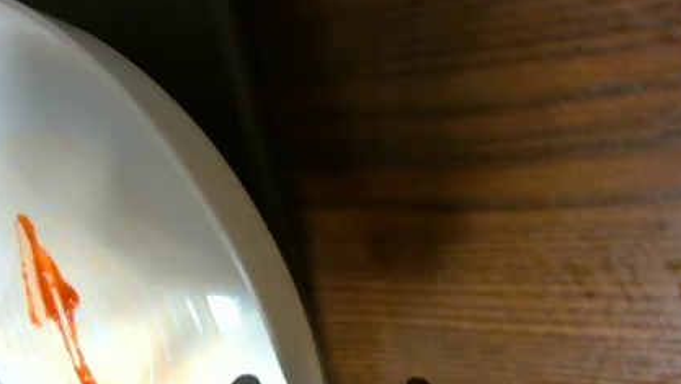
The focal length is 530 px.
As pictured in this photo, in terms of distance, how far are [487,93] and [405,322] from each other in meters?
0.055

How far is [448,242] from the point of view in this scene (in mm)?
115

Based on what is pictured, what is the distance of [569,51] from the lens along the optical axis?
9.7 centimetres

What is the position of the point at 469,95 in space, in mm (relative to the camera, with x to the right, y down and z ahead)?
(25, -19, 106)

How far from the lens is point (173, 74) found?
13.0cm

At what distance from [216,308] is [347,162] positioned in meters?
0.052

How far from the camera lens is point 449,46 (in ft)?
0.344

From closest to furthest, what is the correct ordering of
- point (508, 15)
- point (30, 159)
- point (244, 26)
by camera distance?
1. point (508, 15)
2. point (244, 26)
3. point (30, 159)

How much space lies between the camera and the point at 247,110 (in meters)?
0.124

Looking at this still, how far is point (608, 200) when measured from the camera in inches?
3.95

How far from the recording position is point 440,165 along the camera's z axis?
11.1 centimetres

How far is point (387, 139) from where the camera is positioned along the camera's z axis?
0.114 meters

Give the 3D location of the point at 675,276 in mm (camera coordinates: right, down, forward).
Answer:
(62, 16, 99)

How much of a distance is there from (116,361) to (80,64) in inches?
3.49

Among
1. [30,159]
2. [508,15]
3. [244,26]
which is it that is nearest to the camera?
[508,15]

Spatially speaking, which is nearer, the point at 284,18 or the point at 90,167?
the point at 284,18

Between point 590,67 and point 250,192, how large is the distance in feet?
0.254

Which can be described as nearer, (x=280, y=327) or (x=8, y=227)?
(x=280, y=327)

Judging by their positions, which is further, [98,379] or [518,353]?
[98,379]

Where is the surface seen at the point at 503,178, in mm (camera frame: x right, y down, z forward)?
(33, -3, 107)

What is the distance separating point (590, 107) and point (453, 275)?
0.044 meters

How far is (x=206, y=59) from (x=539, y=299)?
92 millimetres

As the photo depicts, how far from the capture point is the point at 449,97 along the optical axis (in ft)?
0.351
